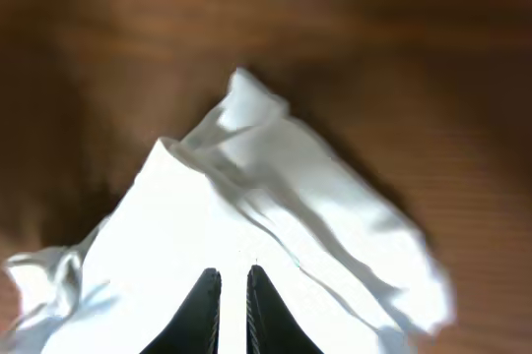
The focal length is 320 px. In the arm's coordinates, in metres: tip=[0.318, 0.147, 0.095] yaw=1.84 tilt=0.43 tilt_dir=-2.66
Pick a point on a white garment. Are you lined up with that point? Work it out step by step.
White garment: at (246, 197)
Spot straight below the gripper: (248, 234)
Offset right in the image ~ -0.001 m
Offset up in the image ~ 0.021 m
Image right, in the arm's axes = (cos(yaw), sin(yaw)) = (cos(1.84), sin(1.84)) = (-0.266, 0.964)
Image up, in the arm's axes = (-sin(yaw), cos(yaw)) = (-0.964, -0.266)
Move = offset right * image right + offset up * image up = -0.001 * (-0.266, 0.964) + 0.021 * (-0.964, -0.266) = (-0.020, -0.007) m
Goal = tip + move = (0.318, 0.147) + (-0.020, -0.007) = (0.298, 0.140) m
Length of the move = sqrt((-0.020)**2 + (-0.007)**2) = 0.021 m
Lined up (within 0.02 m)? 0.021 >= 0.02, so no
